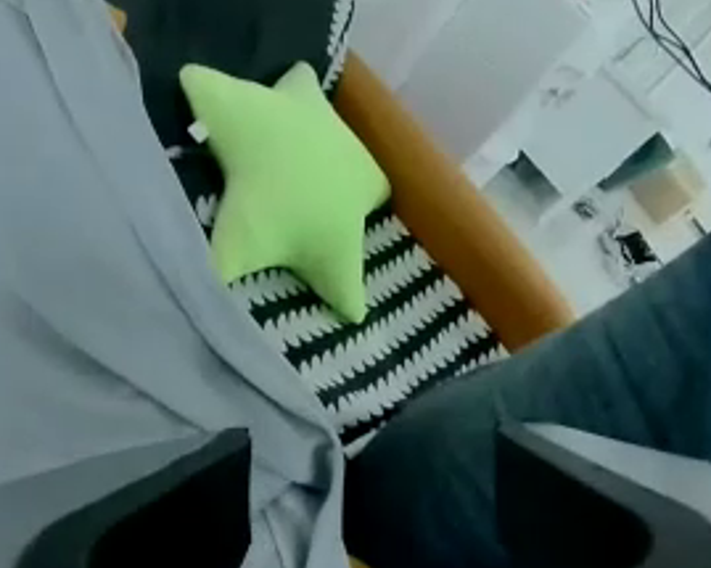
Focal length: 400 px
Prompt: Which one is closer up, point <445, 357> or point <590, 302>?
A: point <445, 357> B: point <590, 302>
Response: A

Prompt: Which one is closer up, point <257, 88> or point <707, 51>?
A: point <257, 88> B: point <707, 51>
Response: A

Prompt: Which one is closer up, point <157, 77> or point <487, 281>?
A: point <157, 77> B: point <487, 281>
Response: A

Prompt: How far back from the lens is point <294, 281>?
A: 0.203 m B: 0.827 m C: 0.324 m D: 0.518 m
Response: D

